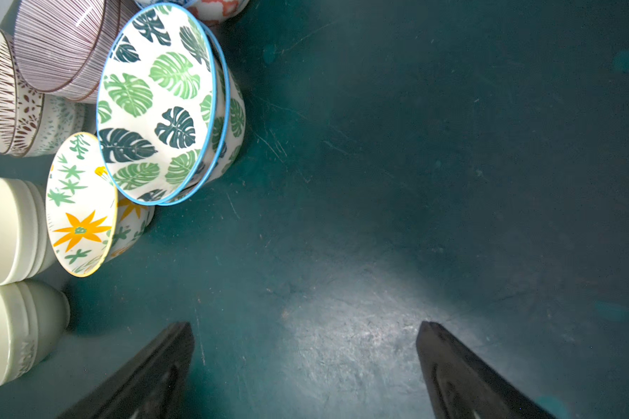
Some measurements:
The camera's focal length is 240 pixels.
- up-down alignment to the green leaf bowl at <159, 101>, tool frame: up: 6.9 cm
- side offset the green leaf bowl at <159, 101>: left: 12.3 cm
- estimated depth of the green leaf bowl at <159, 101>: 21.2 cm
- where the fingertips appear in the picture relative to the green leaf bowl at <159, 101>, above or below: below
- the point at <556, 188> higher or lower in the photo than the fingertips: higher
